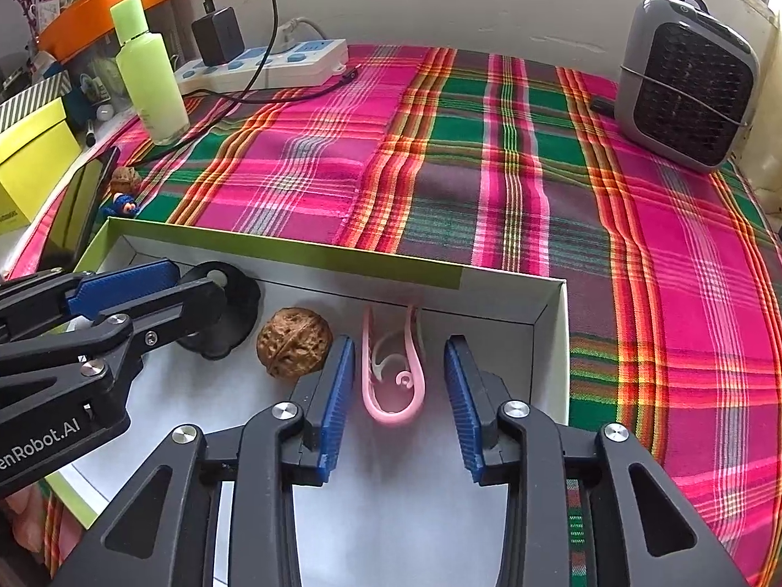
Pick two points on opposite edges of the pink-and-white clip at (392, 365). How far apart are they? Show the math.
Real span ≈ 2.1 cm
Edges: (361, 366), (422, 365)
Span in the image = sqrt((422 - 361)^2 + (366 - 365)^2) = 61 px
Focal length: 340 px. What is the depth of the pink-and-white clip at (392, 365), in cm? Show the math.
Distance = focal length * real span / span in the image = 340 * 2.1 / 61 = 11.7 cm
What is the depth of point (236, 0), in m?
0.372
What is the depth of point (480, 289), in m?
0.121
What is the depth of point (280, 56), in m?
0.287
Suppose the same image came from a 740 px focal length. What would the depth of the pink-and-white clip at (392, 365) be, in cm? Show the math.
Distance = focal length * real span / span in the image = 740 * 2.1 / 61 = 25.5 cm
